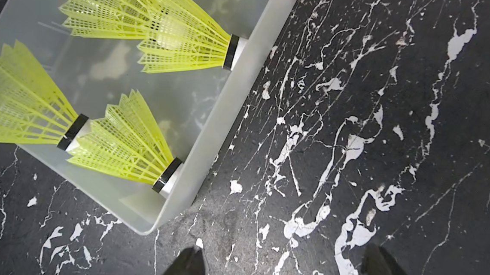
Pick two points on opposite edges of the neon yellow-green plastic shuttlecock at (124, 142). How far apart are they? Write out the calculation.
Physical span ≈ 5.7 cm
Opposite edges: (95, 119), (162, 174)
Span in pixels = √((162 − 95)² + (174 − 119)²) = 87 px
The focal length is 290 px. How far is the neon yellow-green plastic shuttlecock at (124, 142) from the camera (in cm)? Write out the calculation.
Depth = focal length × physical span / span in pixels = 290 × 5.7 / 87 = 19.0 cm
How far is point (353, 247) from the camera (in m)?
0.219
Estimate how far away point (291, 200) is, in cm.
22.7
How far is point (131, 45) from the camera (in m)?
0.251
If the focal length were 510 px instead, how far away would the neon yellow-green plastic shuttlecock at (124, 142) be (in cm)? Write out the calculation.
Depth = focal length × physical span / span in pixels = 510 × 5.7 / 87 = 33.4 cm
